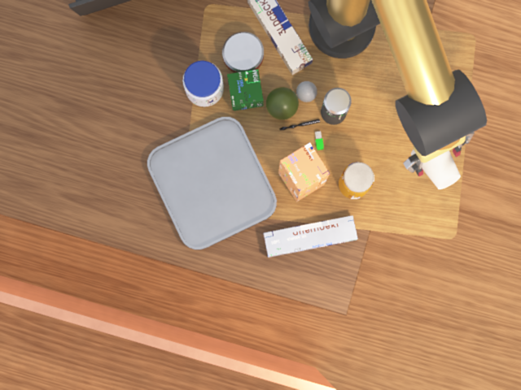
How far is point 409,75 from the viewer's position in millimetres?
1817

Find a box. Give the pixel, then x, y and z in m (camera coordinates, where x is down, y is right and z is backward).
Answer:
(245, 89), at (-0.211, -0.030, -2.281)

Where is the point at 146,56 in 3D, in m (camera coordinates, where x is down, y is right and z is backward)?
(-0.287, -0.235, -2.358)

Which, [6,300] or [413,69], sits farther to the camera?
[6,300]

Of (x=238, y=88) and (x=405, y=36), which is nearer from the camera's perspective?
(x=405, y=36)

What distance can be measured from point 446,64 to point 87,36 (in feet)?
2.815

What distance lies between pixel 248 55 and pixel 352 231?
41.5 cm

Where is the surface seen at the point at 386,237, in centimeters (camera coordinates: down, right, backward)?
(11.5, 33.9, -307.1)

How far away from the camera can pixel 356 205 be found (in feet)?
7.629

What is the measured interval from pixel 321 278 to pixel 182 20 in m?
0.605

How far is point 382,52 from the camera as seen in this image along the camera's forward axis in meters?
2.357

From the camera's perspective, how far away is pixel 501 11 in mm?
3134

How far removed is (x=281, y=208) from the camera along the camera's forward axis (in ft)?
7.627

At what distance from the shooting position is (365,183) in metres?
2.201

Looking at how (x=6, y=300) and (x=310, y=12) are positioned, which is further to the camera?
(x=310, y=12)

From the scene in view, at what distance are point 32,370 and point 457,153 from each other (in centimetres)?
145.4

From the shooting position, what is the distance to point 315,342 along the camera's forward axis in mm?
3043

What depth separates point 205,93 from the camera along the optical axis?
224.5 centimetres
